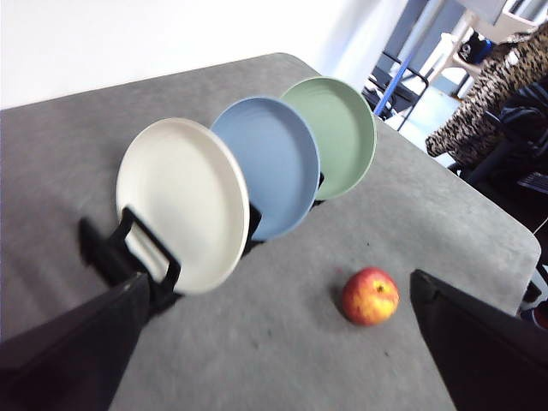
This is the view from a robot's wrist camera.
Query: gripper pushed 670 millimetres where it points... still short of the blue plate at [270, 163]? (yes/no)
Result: no
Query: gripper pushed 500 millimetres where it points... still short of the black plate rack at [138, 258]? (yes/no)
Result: no
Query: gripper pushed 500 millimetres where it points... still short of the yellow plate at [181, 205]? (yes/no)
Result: no
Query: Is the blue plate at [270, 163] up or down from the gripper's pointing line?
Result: For pointing at the blue plate at [270, 163], the required vertical shift in the end effector's frame is down.
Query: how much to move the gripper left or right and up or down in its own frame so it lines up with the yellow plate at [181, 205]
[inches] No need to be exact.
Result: To center the yellow plate at [181, 205] on the tool axis, the gripper moves 5 inches to the left and 4 inches down.
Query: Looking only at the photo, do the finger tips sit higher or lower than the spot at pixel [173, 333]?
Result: The finger tips are higher in the photo.
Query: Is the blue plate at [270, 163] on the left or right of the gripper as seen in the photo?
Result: left
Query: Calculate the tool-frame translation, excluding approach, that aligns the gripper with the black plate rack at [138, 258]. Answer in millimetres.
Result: Go 179 millimetres to the left and 161 millimetres down.
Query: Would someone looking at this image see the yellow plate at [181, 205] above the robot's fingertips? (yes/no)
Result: Yes.
